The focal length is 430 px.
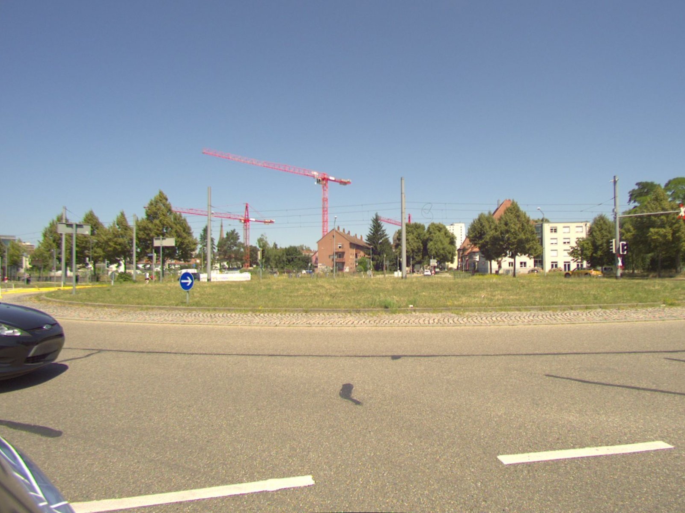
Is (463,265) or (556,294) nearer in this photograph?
(556,294)

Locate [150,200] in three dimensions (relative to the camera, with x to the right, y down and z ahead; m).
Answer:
(-32.33, -9.17, 73.61)

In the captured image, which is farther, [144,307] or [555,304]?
[144,307]

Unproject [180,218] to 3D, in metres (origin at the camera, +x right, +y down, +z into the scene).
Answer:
(-27.71, -6.33, 74.73)

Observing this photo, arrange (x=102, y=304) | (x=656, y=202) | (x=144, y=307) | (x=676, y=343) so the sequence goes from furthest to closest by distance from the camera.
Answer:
(x=656, y=202)
(x=102, y=304)
(x=144, y=307)
(x=676, y=343)

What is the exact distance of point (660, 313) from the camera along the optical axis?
10775mm

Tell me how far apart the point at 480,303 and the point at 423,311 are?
2.07 meters

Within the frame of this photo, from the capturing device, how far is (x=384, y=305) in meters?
11.8

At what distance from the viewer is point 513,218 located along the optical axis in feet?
215

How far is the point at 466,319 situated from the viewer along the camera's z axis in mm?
10083

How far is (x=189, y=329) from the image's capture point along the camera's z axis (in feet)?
32.6

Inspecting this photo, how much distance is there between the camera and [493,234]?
67.0 m

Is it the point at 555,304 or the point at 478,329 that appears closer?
the point at 478,329

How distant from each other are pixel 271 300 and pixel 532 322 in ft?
27.1

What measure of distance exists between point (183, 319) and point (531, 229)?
63737 mm

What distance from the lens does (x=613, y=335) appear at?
8.15 m

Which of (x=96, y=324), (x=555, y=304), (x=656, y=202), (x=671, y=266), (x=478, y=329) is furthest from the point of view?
(x=671, y=266)

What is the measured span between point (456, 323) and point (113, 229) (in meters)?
80.6

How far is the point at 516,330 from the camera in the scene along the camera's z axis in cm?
886

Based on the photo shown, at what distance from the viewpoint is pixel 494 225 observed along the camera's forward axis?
224 feet

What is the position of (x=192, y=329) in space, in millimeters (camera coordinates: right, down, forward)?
(-3443, 1639, 10015)

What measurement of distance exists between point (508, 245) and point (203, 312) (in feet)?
199

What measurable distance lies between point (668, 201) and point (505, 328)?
60964 millimetres
